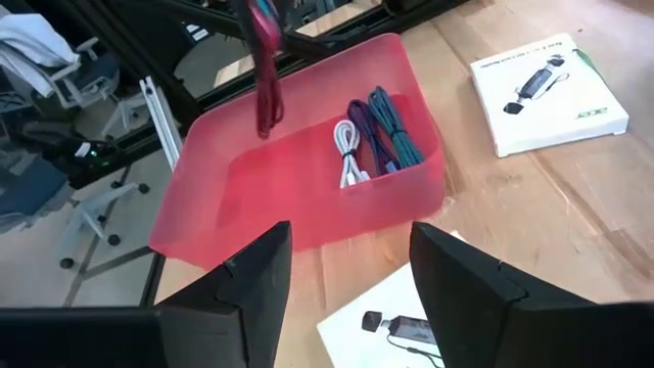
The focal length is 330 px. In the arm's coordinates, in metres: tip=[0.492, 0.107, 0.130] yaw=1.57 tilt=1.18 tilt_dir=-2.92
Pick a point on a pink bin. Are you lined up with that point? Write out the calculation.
Pink bin: pixel (214, 194)
Where the gripper would land if lowered vertically: (451, 353)
Offset right in the picture ≈ -0.210 m
Offset up in the picture ≈ 0.188 m
Picture right, in the arm's axes = (cos(yaw), sin(yaw)) = (cos(1.57), sin(1.57)) = (0.001, 1.000)
Picture up, in the arm's axes = (-sin(yaw), cos(yaw)) = (-1.000, 0.001)
Move = offset right × picture right + offset up × picture up = -0.210 × (0.001, 1.000) + 0.188 × (-1.000, 0.001) = (-0.188, -0.210) m
Goal = tip + move = (0.492, 0.107) + (-0.188, -0.210) = (0.304, -0.103) m
Length of the move = √((-0.188)² + (-0.210)²) = 0.282 m
Lined up (within 0.02 m)? 0.282 ≥ 0.02, so no
